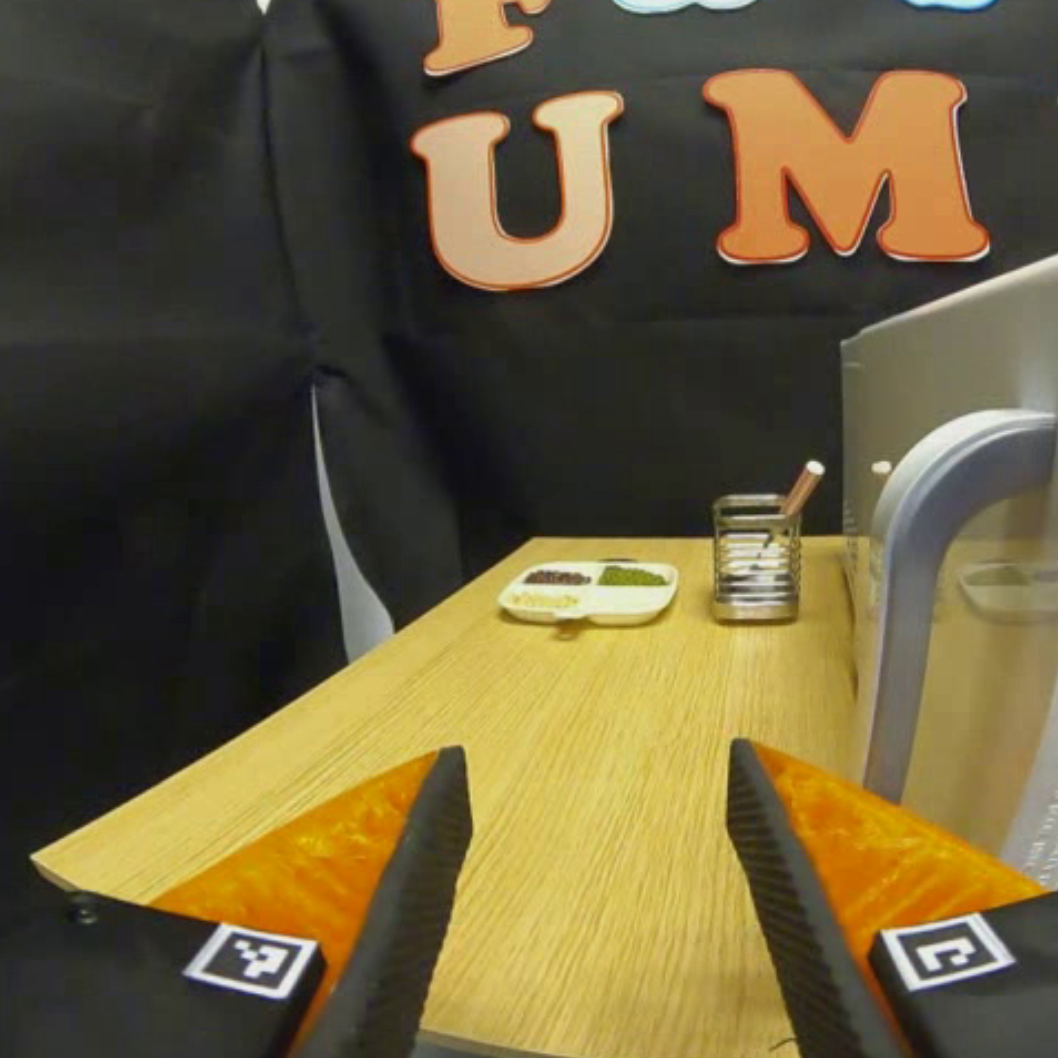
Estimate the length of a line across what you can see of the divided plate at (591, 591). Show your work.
True span ≈ 16.8 cm
Edges: (500, 593), (677, 593)
Span in pixels = 677 − 500 = 177 px
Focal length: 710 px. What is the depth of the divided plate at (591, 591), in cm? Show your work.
Depth = focal length × true span / span in pixels = 710 × 16.8 / 177 = 67.4 cm
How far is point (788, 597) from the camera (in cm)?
58.9
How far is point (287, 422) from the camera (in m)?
0.981
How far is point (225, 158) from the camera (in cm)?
87.4
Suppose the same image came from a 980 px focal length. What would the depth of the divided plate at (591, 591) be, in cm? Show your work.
Depth = focal length × true span / span in pixels = 980 × 16.8 / 177 = 93.0 cm
